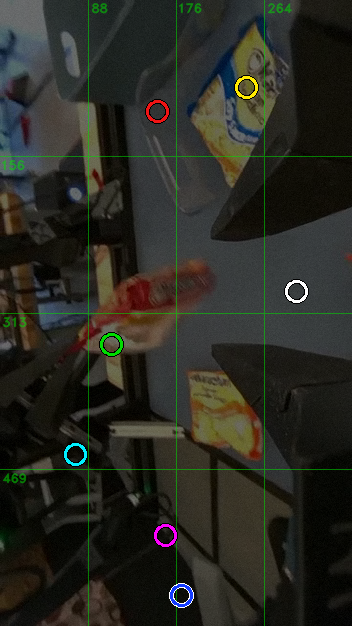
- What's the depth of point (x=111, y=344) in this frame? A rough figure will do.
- About 24 centimetres.
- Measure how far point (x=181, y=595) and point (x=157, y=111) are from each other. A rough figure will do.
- About 260 centimetres.
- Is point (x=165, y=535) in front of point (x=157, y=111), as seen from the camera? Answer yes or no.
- No.
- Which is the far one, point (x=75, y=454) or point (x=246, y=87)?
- Point (x=246, y=87).
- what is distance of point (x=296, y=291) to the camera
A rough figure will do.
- About 35 centimetres.
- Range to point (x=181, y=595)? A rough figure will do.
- About 200 centimetres.
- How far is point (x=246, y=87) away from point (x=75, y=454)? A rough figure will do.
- About 39 centimetres.
